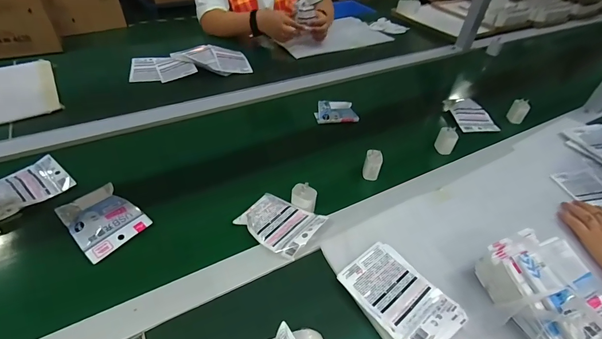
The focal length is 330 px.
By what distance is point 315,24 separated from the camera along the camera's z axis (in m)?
1.03

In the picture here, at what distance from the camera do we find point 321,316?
44.8 centimetres

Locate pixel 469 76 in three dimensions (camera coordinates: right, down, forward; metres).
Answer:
(0.675, -0.373, 1.328)

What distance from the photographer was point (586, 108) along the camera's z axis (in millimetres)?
891

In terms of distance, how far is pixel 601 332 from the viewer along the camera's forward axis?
397 millimetres

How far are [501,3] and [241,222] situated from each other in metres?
1.62

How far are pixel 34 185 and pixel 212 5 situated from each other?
0.78 meters

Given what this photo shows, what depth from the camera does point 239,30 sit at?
110.9 cm

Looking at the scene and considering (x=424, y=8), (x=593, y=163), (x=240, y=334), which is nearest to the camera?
(x=240, y=334)

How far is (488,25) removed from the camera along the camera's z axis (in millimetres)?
1323

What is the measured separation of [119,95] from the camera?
817 millimetres

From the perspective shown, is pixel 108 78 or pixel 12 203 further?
pixel 108 78

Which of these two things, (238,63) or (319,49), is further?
(319,49)

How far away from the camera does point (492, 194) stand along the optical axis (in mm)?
690

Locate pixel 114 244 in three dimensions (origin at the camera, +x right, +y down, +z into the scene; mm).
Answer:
(-285, 115, 498)

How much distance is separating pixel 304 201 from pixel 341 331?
210 mm

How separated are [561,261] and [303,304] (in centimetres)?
35.1

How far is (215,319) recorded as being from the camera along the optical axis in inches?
17.32

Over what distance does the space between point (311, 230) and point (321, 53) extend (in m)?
0.74

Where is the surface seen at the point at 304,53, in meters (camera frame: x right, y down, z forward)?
(0.011, -0.373, 1.060)

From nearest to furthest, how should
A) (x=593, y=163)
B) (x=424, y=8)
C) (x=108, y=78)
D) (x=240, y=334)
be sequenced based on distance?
1. (x=240, y=334)
2. (x=593, y=163)
3. (x=108, y=78)
4. (x=424, y=8)

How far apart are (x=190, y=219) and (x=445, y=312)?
17.29 inches

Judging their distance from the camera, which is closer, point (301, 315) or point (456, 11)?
point (301, 315)
